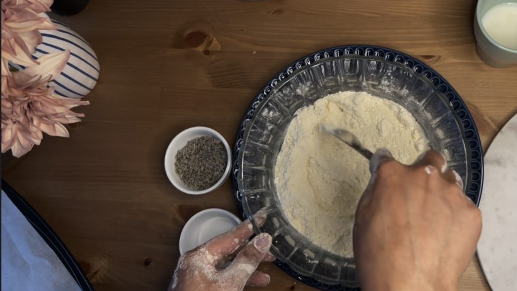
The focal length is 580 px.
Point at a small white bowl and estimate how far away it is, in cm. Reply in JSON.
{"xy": [180, 145], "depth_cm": 65.6}
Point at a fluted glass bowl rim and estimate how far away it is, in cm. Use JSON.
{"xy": [373, 55], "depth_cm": 63.1}
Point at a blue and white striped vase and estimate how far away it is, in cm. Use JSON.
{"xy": [76, 64], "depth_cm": 64.9}
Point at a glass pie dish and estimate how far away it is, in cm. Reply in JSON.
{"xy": [305, 94], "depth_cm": 64.6}
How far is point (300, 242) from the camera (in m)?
0.612
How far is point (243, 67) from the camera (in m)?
0.685
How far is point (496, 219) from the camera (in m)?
0.621
